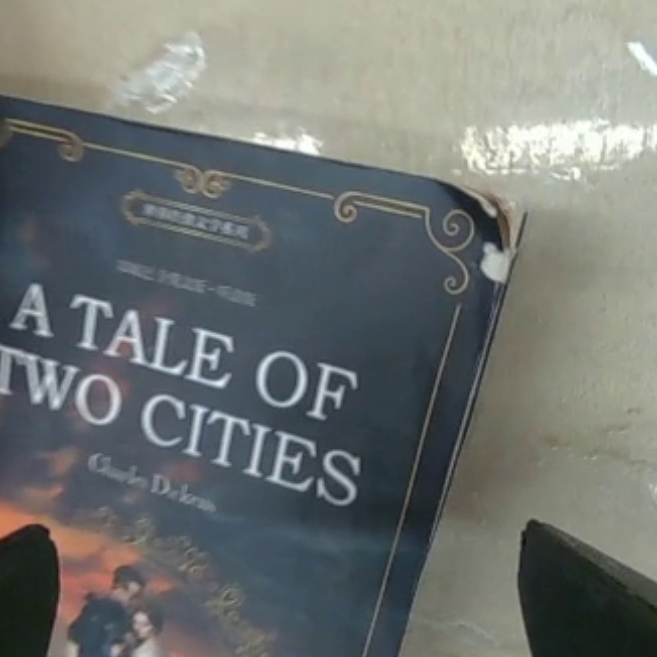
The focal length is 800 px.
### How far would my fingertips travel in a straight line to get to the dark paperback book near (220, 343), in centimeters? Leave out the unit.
6.5

